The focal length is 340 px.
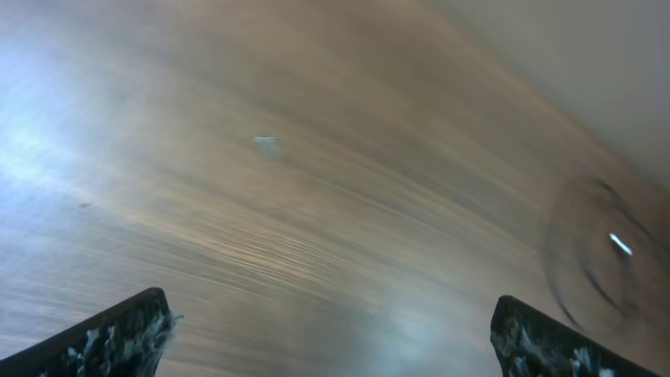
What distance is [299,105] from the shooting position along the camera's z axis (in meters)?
0.340

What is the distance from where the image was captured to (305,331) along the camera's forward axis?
0.310m

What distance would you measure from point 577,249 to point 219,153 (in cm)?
51.9

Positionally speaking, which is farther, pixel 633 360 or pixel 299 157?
pixel 633 360

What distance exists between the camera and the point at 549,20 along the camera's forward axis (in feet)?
1.380

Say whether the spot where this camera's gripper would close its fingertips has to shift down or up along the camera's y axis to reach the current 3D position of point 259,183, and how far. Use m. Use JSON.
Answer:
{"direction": "up", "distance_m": 0.039}

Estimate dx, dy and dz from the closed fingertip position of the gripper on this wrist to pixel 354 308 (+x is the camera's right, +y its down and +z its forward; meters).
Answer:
(0.019, 0.084, 0.239)

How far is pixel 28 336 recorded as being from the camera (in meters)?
0.229

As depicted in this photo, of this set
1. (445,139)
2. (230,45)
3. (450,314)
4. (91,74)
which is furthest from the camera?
(445,139)

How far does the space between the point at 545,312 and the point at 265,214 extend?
15.86 inches

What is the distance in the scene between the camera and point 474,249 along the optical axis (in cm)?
41.3

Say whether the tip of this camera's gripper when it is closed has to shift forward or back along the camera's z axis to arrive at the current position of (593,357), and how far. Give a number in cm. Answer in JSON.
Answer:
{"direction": "back", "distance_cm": 3.4}

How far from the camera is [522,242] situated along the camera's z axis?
45.2 centimetres

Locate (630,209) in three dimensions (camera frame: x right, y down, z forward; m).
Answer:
(0.509, 0.036, 0.579)

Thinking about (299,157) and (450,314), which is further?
(450,314)

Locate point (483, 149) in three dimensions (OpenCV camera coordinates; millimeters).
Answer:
(193, -52, 443)

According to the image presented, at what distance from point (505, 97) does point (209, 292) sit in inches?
17.72

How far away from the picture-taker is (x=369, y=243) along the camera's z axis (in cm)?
35.2

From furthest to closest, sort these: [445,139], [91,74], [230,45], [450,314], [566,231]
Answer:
[566,231] > [445,139] > [450,314] > [230,45] > [91,74]

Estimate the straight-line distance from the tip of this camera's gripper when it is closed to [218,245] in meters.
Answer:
0.218

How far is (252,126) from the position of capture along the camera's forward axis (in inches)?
12.43

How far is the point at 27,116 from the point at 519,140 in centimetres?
53.8

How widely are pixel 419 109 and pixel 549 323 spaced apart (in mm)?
358

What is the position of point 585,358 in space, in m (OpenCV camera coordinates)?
(0.046, 0.031, 0.062)

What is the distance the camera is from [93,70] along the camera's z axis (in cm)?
26.7

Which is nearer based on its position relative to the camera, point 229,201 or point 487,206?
point 229,201

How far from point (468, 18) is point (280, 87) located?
0.292 meters
